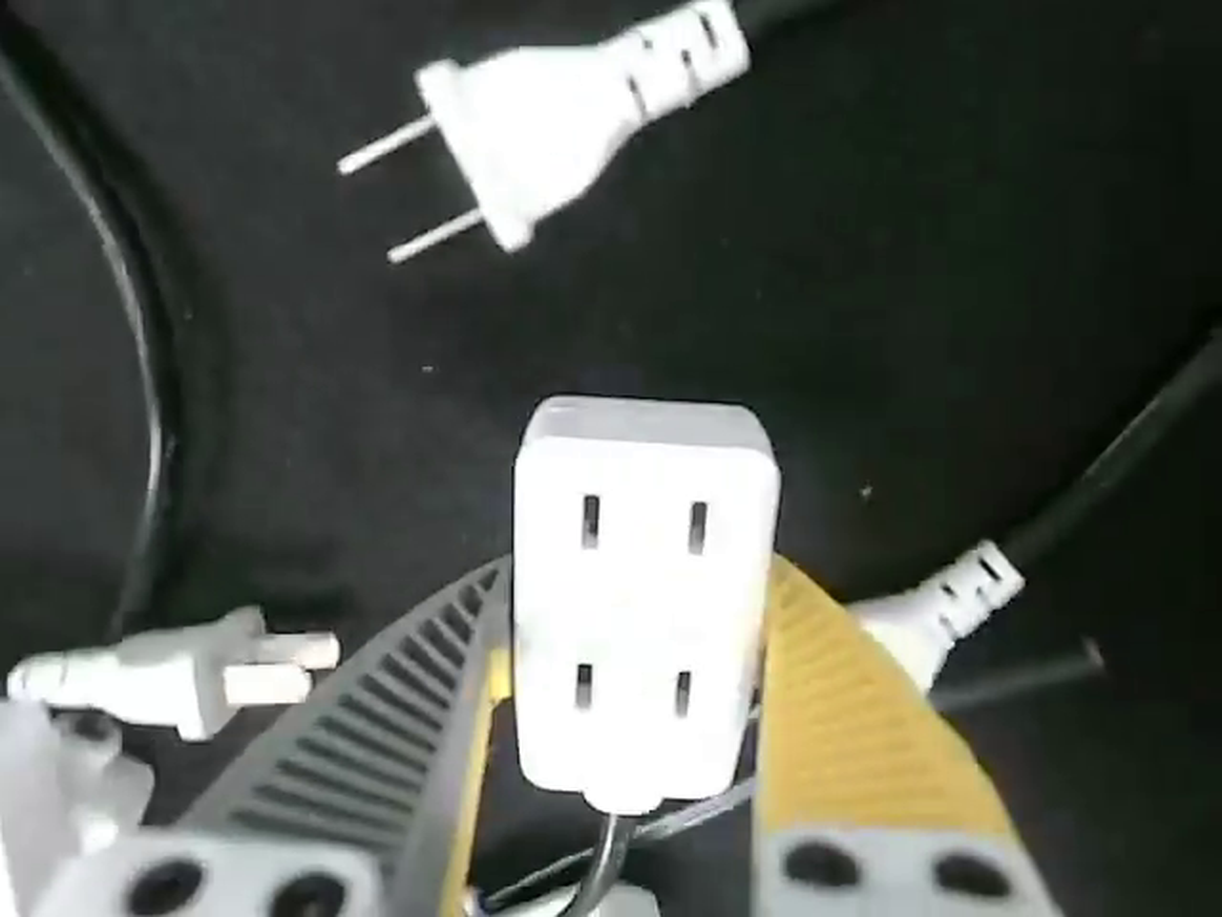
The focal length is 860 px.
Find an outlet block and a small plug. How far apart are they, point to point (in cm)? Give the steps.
Outlet block: pixel (648, 612), depth ≈ 11.0 cm
Small plug: pixel (170, 669), depth ≈ 13.5 cm
Gap across the image ≈ 7.5 cm
Depth gap = 13.5 - 11.0 = 2.5 cm
Straight-line distance = √(gap across the image² + depth gap²) = √(7.5² + 2.5²) = 7.9 cm
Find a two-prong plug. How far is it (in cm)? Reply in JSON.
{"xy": [552, 134], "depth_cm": 11.5}
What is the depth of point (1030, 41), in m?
0.12
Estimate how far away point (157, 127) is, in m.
0.12
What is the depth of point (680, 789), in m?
0.12
